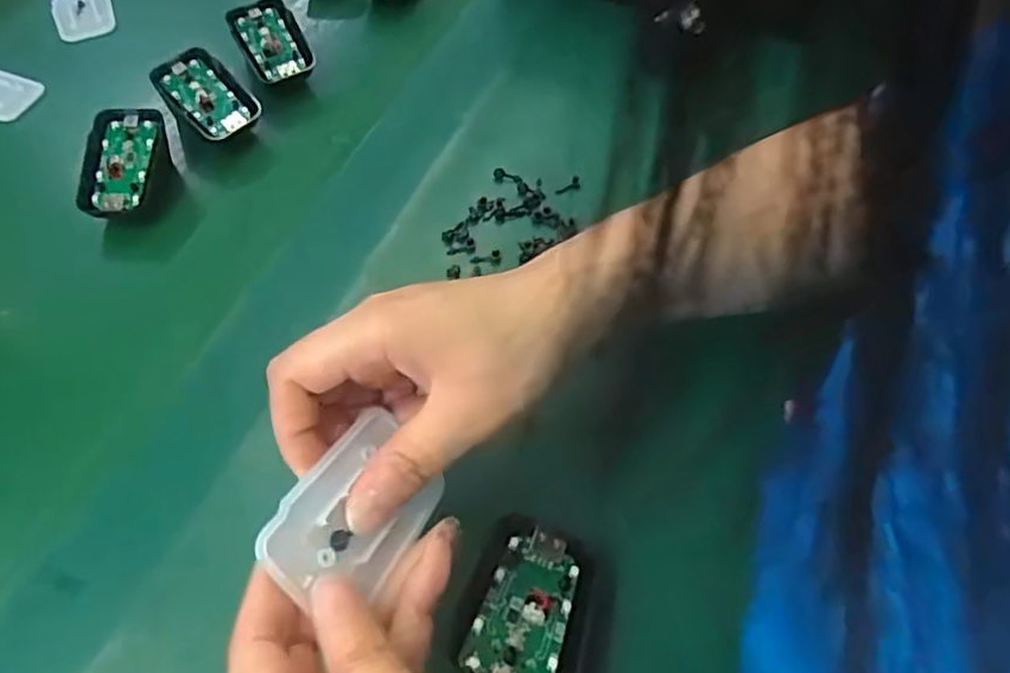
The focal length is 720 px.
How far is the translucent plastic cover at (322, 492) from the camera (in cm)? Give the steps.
Opposite edges: (397, 421), (260, 567)
Physical size ≈ 6.9 cm
Size in pixels = √((397 − 260)² + (567 − 421)²) = 200 px
Distance from the camera = focal length × physical size ÷ size in pixels = 720 × 6.9 ÷ 200 = 24.8 cm
